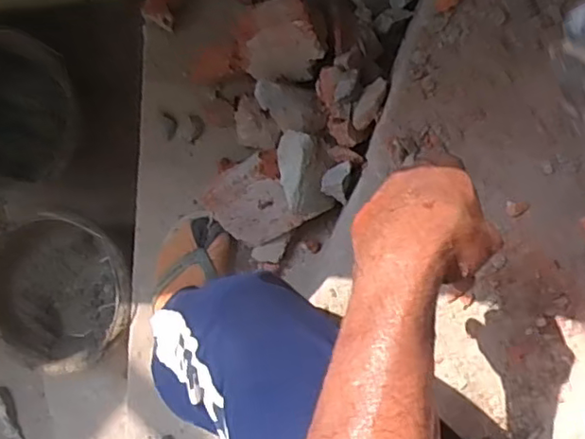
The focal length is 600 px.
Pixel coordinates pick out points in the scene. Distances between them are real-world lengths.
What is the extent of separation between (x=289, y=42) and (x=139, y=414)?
1.925 feet

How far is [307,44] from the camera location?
0.73m

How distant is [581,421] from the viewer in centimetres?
63.7

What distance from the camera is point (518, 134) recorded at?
0.67 m

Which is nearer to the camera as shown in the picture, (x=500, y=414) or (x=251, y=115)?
(x=500, y=414)

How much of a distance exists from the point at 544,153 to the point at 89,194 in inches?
25.21

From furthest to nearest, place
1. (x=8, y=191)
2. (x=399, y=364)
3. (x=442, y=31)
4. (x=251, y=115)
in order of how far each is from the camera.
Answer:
1. (x=8, y=191)
2. (x=251, y=115)
3. (x=442, y=31)
4. (x=399, y=364)

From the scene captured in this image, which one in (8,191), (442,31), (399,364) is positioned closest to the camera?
(399,364)

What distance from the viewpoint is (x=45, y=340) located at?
968mm

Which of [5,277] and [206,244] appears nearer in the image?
[206,244]

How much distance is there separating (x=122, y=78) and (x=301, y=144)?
1.473ft

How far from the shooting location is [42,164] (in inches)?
37.18

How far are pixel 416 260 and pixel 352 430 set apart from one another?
0.09 meters

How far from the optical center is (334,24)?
72.6 centimetres

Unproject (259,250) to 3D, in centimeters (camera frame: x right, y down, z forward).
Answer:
(-4.8, 4.4, 85.7)

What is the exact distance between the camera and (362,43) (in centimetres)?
74.1

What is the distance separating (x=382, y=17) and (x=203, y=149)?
0.30 metres

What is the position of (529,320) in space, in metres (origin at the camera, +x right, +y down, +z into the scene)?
(0.271, 0.115, 0.688)

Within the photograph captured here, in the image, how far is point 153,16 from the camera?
2.683 ft

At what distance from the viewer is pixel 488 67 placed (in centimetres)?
66.4

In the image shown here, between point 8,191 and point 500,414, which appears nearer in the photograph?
point 500,414

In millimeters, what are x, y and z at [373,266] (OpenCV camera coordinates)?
(45, 26, 331)

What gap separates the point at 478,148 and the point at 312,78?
0.23 metres
